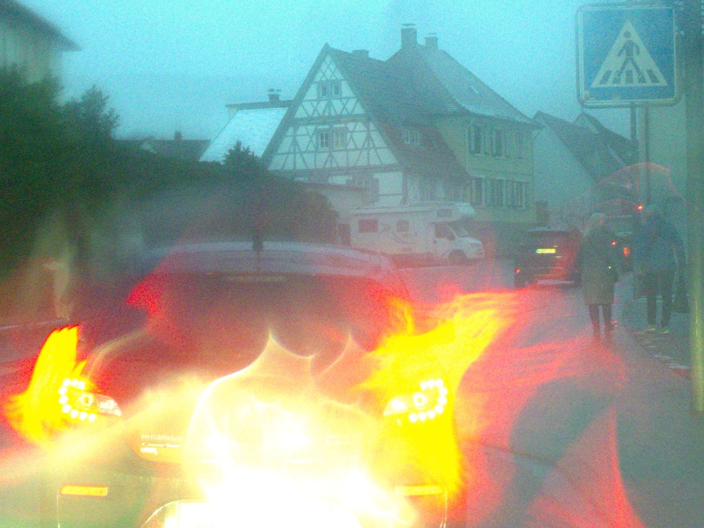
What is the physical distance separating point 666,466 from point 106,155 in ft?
71.7

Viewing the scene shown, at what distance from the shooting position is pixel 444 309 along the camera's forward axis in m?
5.69

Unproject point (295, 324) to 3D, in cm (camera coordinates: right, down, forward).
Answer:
(-20, 21, 561)

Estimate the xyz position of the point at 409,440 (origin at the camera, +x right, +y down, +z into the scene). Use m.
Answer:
(0.21, 0.63, 5.61)

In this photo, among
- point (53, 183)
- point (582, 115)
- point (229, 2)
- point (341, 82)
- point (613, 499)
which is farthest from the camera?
point (341, 82)

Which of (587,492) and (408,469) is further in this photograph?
(587,492)

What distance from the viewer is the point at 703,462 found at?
10.0m

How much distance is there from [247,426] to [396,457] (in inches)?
21.3

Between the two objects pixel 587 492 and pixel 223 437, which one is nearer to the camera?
pixel 223 437

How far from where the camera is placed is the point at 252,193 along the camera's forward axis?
39783 mm

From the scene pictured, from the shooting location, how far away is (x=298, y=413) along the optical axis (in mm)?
5561

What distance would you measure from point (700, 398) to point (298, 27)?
7.68 metres

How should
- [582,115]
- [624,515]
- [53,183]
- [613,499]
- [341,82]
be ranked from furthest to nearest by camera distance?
[341,82] > [53,183] > [582,115] > [613,499] > [624,515]

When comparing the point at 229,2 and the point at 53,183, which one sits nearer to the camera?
the point at 229,2

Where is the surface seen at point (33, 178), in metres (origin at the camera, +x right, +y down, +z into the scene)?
(-5.93, -1.59, 28.81)

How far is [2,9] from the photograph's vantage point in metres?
55.1

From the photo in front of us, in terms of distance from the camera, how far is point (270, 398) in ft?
18.1

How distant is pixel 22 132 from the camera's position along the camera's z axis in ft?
95.5

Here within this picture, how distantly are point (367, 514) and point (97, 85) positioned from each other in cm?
2659

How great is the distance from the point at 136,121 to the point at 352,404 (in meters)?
26.5

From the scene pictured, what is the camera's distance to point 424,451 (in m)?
5.56

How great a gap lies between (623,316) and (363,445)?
16100 millimetres

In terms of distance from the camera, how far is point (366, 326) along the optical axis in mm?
5663
